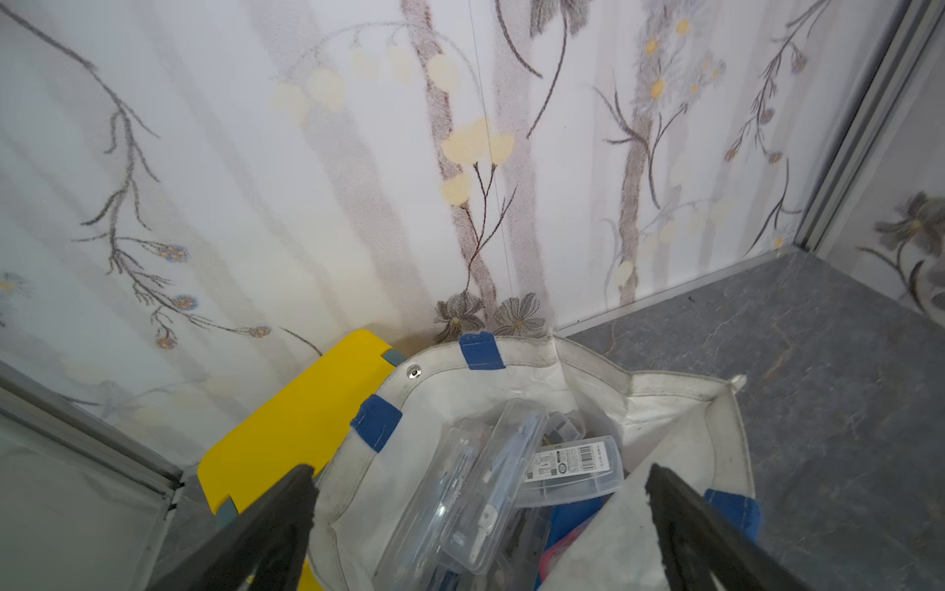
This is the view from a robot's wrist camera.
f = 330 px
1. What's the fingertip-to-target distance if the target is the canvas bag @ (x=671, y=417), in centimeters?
That's about 22.6 centimeters.
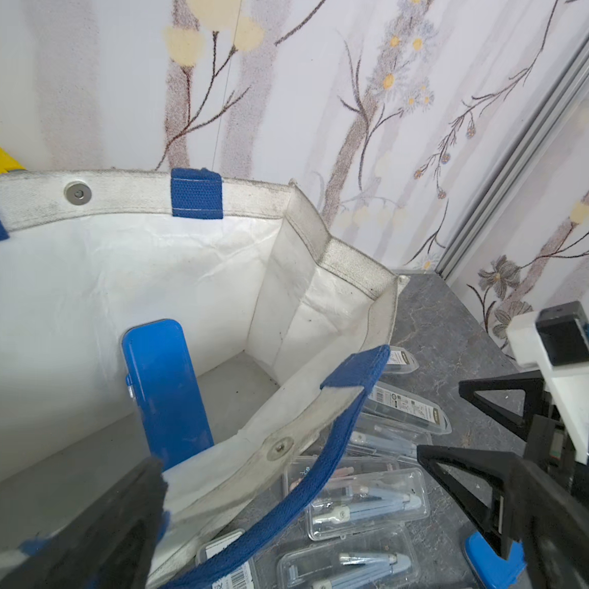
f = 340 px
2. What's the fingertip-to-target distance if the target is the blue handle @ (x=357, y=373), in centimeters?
That's about 11.0 centimeters.
